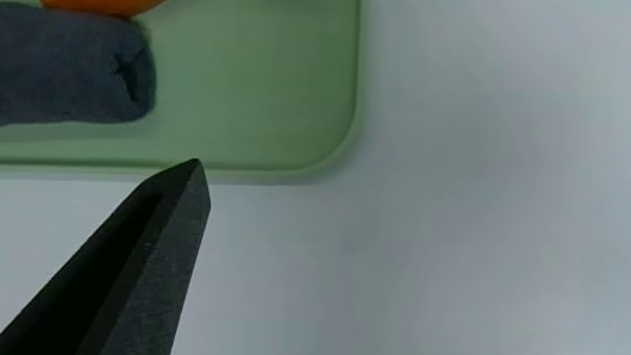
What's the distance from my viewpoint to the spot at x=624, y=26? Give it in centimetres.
Looks like 33 centimetres.
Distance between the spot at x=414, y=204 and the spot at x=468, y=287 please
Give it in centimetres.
My estimate is 5 centimetres.
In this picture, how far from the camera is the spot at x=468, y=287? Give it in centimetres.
I'd estimate 34 centimetres.
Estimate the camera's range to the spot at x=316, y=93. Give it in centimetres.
That's 37 centimetres.
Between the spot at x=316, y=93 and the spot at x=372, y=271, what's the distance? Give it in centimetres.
Around 9 centimetres.
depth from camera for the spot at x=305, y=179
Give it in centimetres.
Estimated at 37 centimetres.
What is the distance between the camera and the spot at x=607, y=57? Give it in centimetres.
33 centimetres, roughly.
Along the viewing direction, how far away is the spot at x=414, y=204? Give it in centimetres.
35 centimetres, roughly.
